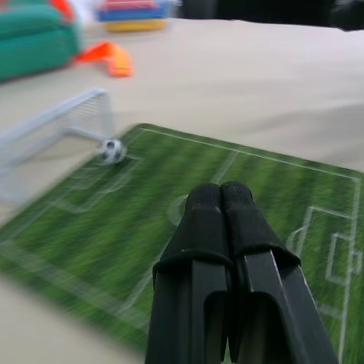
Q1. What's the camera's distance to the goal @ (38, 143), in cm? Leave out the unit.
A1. 31.8

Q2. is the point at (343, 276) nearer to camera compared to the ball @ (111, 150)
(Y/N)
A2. Y

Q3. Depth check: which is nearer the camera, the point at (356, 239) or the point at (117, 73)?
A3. point at (356, 239)

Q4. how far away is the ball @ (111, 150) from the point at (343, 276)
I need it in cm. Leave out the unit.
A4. 21.5

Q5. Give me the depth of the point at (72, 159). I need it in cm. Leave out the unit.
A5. 29.2

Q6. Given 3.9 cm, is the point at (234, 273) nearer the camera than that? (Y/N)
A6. N

